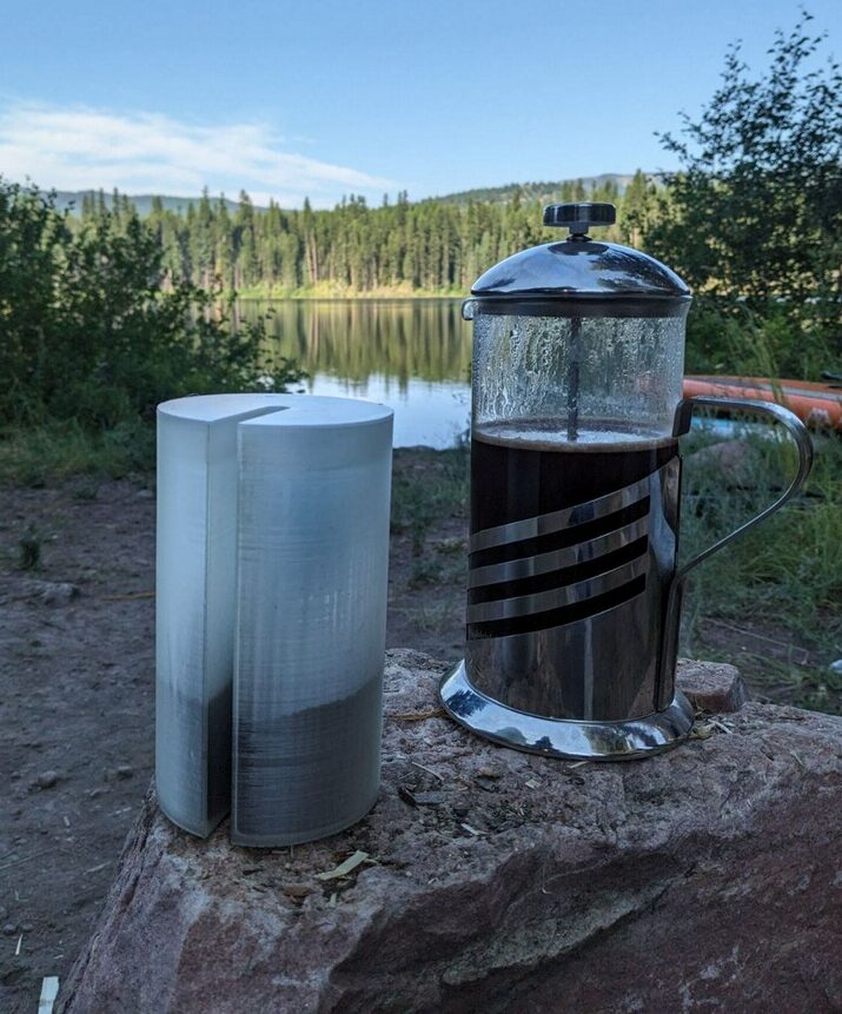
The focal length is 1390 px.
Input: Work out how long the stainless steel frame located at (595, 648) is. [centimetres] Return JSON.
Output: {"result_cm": 17.3}
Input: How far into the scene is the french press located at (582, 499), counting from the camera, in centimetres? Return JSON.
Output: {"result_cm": 53.8}
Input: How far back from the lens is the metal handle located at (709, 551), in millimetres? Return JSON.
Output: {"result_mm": 575}
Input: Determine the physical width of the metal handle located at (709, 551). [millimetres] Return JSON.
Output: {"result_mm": 49}
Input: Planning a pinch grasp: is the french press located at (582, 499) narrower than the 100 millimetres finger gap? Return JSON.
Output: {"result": false}
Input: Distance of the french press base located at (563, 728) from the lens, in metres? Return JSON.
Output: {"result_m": 0.561}
